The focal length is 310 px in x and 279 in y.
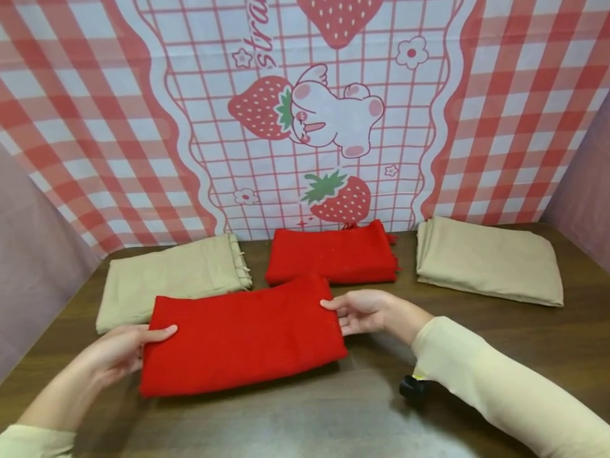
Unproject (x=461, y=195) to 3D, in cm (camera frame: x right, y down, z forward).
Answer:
(32.6, -7.6, 62.3)

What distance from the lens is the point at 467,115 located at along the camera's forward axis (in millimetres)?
508

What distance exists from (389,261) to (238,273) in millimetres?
280

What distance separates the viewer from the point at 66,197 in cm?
60.7

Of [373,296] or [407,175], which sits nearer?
[373,296]

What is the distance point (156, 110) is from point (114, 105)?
0.059 meters

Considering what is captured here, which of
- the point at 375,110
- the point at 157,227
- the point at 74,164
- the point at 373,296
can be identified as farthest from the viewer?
the point at 157,227

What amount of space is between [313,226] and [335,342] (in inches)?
12.42

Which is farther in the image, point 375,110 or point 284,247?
point 284,247

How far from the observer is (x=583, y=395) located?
374 millimetres

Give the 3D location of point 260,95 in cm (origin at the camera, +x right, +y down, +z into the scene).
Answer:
(-6.7, -22.8, 48.2)

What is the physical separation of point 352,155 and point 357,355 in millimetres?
376

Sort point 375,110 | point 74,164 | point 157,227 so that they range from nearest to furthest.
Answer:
point 375,110 → point 74,164 → point 157,227

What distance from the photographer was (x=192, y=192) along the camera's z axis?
23.84 inches

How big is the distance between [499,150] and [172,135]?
58.3cm

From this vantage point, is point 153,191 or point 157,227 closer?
point 153,191

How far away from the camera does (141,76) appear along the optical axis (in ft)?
1.473

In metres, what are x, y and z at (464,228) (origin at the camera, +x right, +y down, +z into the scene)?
(0.319, -0.002, 0.596)

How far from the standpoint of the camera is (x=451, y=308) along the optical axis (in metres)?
0.512

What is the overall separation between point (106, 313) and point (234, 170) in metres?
0.337

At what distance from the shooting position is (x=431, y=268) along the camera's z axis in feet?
1.797

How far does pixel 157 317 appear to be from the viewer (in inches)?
17.77

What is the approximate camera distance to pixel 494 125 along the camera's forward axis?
1.713 ft
